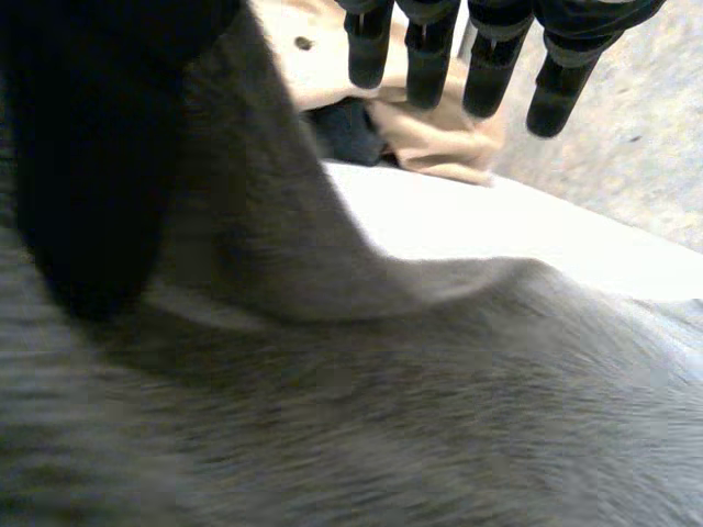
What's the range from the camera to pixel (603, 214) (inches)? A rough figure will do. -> I'd say 22 inches.
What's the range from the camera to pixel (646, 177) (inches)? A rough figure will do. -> I'd say 20 inches.
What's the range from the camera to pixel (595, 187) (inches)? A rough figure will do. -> I'd say 22 inches.
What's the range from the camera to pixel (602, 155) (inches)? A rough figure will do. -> I'd say 22 inches.
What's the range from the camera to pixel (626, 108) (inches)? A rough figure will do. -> I'd say 21 inches.
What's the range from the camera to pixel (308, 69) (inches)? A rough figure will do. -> I'd say 16 inches.
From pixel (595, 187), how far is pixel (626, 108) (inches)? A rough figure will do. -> It's about 4 inches.
